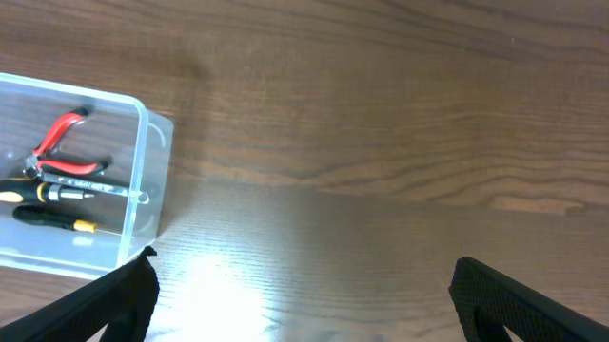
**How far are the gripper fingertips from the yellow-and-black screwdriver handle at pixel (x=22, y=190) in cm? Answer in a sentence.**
The gap from the gripper tips to the yellow-and-black screwdriver handle at pixel (x=22, y=190) is around 44.3 centimeters.

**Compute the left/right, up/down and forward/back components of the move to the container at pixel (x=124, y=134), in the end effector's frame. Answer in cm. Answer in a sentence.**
Using the gripper's own axes, the move from the fingertips to the container at pixel (x=124, y=134) is 23.2 centimeters to the left, 5.2 centimeters down and 30.6 centimeters forward.

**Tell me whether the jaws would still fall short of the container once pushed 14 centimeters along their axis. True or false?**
true

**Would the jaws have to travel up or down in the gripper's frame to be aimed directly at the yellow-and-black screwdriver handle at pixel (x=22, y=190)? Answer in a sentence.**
In the tool frame, the vertical direction toward the yellow-and-black screwdriver handle at pixel (x=22, y=190) is down.

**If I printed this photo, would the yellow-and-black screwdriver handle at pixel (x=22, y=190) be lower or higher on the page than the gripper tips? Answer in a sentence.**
In the photo, the yellow-and-black screwdriver handle at pixel (x=22, y=190) appears higher than the gripper tips.

